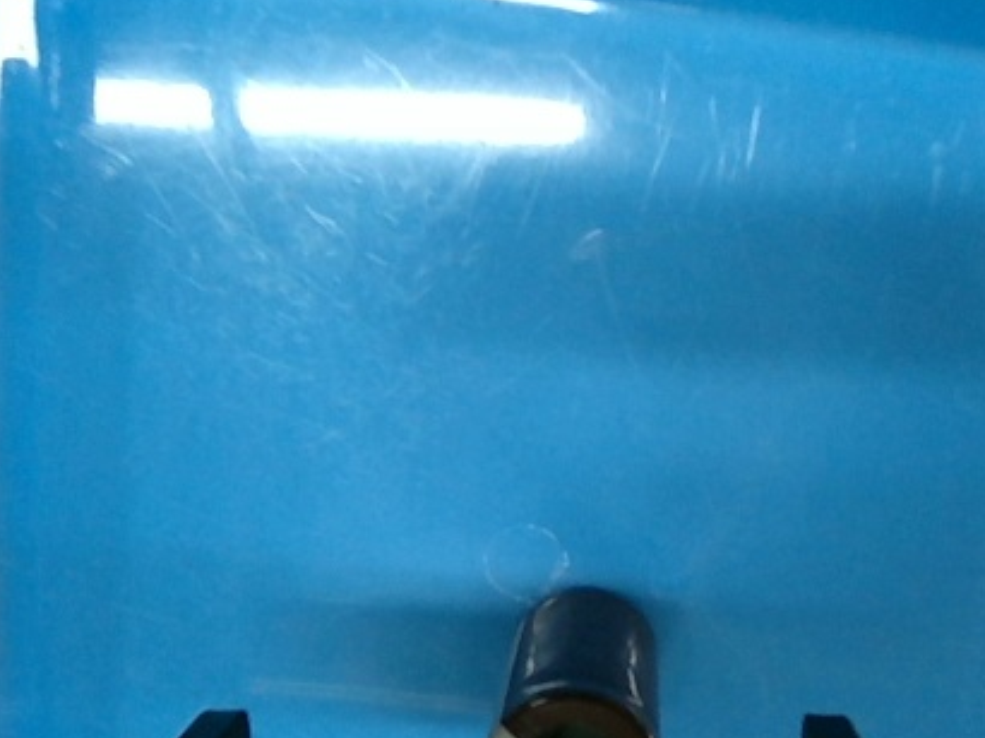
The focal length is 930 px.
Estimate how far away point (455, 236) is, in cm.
17.4
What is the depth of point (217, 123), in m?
0.17
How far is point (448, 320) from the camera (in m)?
0.18
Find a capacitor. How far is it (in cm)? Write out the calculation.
Position in the image: (582, 698)
Edges: (500, 717), (657, 717)
Size in pixels = 657 - 500 = 157 px
Physical size ≈ 2.6 cm
Distance = focal length × physical size / size in pixels = 930 × 2.6 / 157 = 15.4 cm
